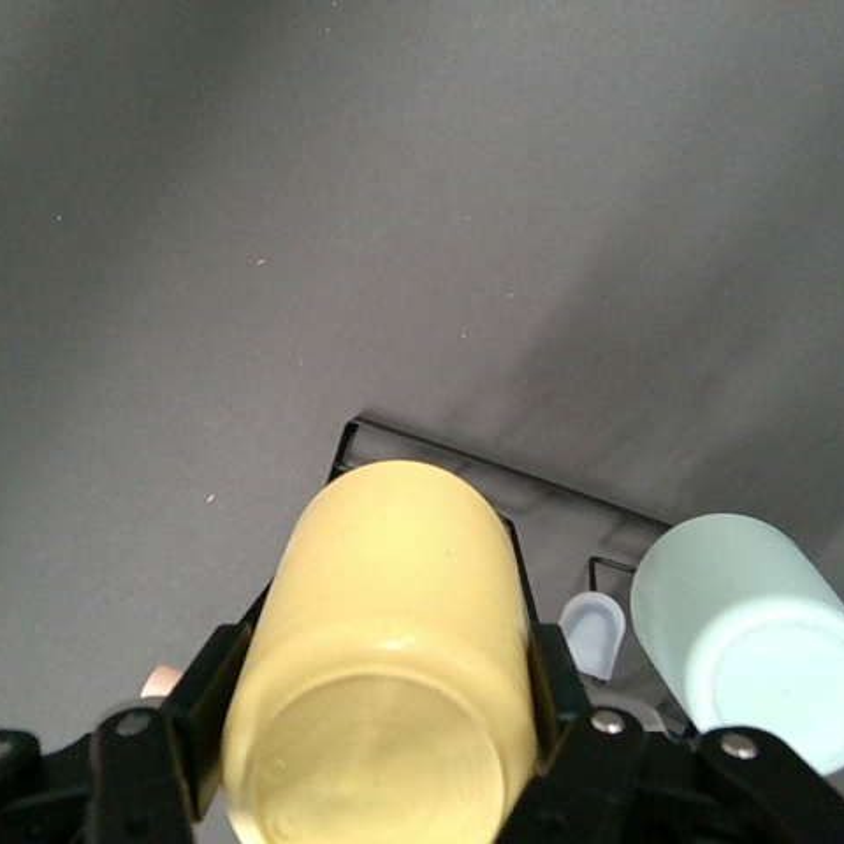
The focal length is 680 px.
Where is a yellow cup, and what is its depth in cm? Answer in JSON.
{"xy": [377, 728], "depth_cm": 11.5}
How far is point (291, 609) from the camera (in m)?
0.132
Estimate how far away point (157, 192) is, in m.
0.347
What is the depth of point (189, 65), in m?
0.336
